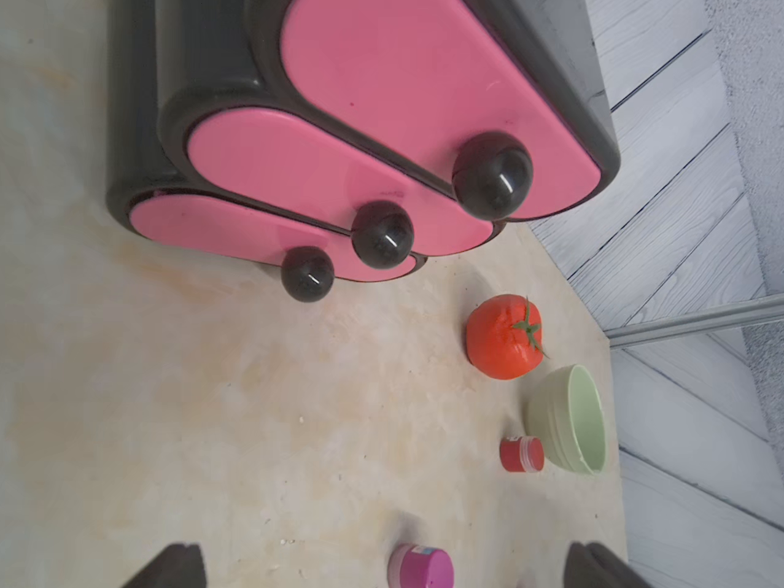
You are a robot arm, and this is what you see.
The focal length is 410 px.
As far as I can tell, the magenta can near (417, 566) is 273 millimetres from the camera.
The red tomato near (503, 328) is roughly 72 millimetres across.
Seen from the camera, the red tomato near (503, 328) lies at a depth of 373 millimetres.
